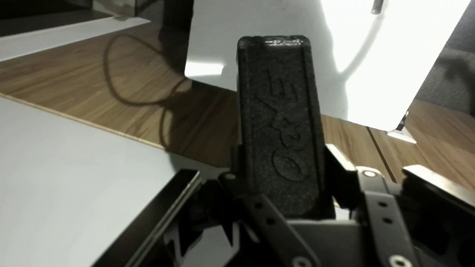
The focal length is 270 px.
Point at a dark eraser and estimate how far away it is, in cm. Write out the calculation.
Position in the image: (279, 96)
Edges: (239, 133), (321, 122)
Size in pixels = sqrt((321 - 239)^2 + (133 - 122)^2) = 83 px
True size ≈ 4.7 cm
Depth = focal length * true size / size in pixels = 270 * 4.7 / 83 = 15.3 cm
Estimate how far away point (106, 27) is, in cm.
108.7
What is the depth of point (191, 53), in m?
0.38
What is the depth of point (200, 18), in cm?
35.9
